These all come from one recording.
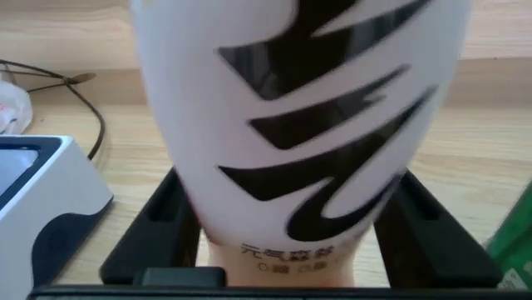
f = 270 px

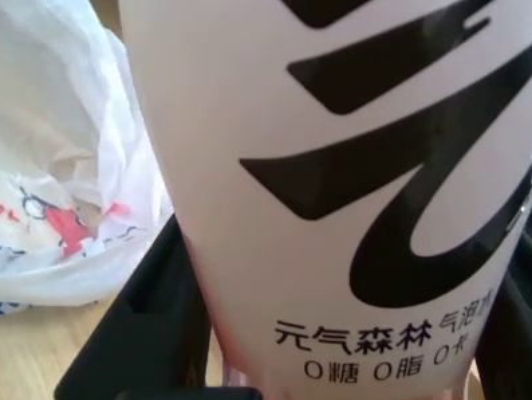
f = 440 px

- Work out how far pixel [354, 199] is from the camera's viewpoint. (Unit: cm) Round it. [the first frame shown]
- 7 centimetres.
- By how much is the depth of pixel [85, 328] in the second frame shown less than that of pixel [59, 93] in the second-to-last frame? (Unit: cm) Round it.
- 15 centimetres.
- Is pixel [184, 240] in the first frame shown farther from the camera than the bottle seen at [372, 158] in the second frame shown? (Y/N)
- Y.
